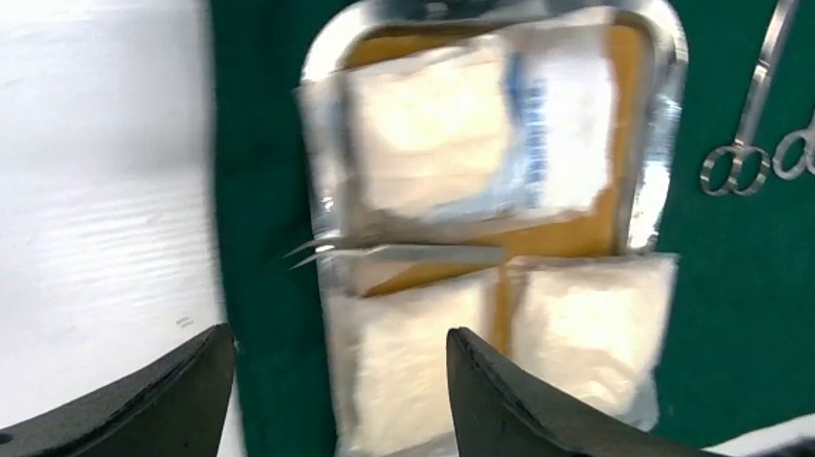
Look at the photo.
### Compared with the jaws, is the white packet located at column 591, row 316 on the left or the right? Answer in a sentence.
To reach the white packet located at column 591, row 316, the hand has to go right.

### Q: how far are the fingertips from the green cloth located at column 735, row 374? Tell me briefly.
The green cloth sits 15.0 inches from the gripper's fingertips.

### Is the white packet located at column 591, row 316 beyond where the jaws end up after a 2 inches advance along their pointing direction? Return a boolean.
true

